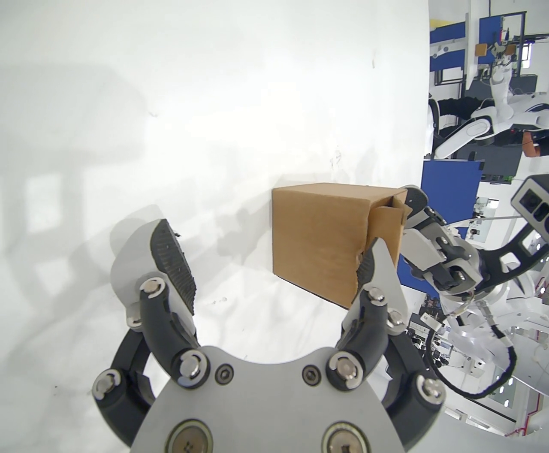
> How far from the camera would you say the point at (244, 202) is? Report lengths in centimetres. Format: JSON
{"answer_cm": 15.6}
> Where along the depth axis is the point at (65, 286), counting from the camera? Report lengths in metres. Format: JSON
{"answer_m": 0.093}
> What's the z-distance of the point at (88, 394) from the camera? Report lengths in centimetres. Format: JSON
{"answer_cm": 10.8}
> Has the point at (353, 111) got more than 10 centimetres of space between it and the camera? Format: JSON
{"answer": true}
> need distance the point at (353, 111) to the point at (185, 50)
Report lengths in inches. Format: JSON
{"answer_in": 7.8}
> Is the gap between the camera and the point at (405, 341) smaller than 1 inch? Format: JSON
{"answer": false}
